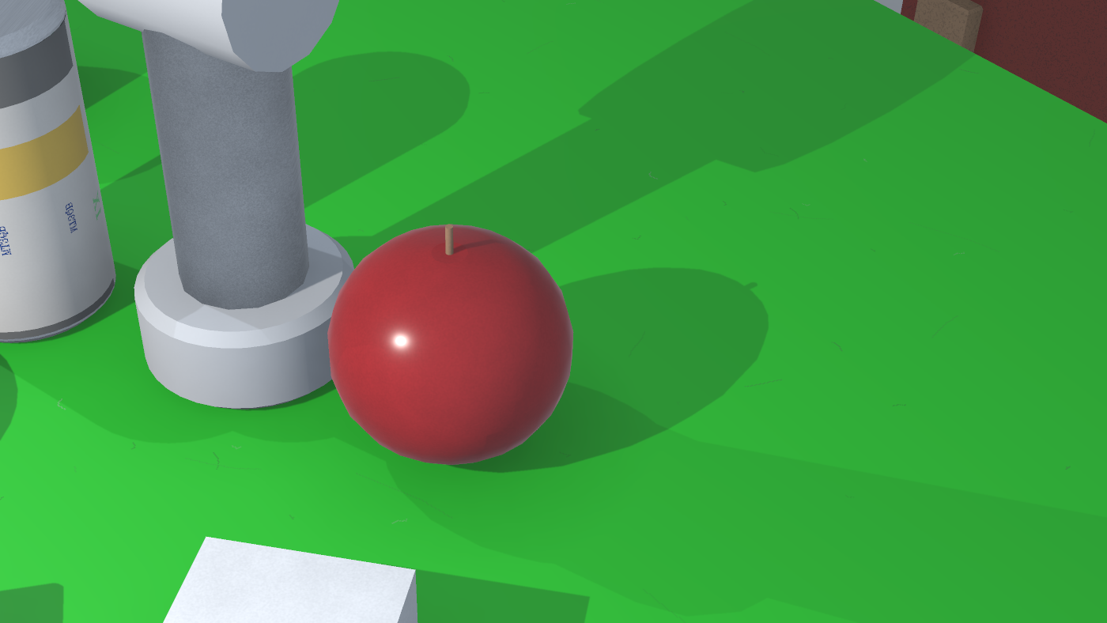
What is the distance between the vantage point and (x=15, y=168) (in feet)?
1.674

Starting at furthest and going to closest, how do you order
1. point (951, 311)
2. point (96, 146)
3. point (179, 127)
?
point (96, 146) > point (951, 311) > point (179, 127)

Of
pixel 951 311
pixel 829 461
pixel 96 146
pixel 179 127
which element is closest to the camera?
pixel 179 127

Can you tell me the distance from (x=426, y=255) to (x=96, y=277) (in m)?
0.153

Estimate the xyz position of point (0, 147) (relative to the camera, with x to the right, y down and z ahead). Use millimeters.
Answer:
(-185, -55, 504)

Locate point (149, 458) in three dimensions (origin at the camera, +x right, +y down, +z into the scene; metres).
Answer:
(-0.137, 0.050, 0.511)

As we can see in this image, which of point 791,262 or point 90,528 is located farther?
point 791,262

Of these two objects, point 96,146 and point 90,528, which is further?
point 96,146

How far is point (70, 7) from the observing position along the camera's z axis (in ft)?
2.517

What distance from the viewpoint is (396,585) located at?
0.414 metres

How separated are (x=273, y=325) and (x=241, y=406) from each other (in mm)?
34

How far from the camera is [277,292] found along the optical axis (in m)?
0.522

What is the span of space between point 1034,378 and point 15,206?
36.9 cm

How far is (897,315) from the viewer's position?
58.4 centimetres

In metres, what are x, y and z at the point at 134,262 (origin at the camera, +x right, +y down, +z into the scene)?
(-0.166, -0.020, 0.598)

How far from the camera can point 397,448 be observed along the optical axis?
48.8 centimetres

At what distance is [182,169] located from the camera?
0.488m

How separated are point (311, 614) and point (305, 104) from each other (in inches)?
13.62

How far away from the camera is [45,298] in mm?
545

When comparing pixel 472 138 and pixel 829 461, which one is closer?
pixel 829 461

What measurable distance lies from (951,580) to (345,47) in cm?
41.1

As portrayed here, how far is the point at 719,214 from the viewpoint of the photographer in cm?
63.6

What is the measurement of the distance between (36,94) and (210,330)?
0.318ft
